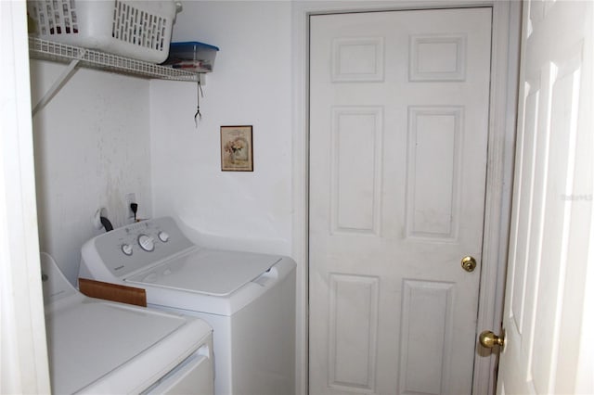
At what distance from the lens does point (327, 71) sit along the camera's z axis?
2.07 m

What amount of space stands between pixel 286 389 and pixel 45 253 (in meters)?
1.21

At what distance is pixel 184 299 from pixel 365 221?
2.96 feet

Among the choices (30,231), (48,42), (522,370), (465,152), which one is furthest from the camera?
(465,152)

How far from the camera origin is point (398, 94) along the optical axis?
2.00 m

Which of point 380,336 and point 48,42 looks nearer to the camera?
point 48,42

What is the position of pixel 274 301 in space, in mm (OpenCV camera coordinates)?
(-95, 437, 1902)

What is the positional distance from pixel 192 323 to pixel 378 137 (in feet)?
3.73

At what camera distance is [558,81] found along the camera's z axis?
0.76m

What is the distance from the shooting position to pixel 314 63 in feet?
6.81

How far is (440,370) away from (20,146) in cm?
201

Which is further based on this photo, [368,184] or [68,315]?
[368,184]

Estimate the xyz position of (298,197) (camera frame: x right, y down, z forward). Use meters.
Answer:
(0.01, 0.00, 2.13)

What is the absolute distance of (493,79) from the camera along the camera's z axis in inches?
74.2

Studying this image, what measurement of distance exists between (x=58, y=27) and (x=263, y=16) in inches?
35.9

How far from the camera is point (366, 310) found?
2.16m

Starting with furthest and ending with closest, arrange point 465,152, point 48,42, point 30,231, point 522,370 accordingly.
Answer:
point 465,152 > point 48,42 > point 522,370 > point 30,231

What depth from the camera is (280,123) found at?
2125 millimetres

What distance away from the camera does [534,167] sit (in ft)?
2.99

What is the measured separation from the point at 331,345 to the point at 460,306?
640 mm

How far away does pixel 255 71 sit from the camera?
2.13 m

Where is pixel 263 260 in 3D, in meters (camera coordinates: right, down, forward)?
(-0.15, 0.29, 2.07)

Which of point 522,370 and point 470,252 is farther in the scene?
point 470,252
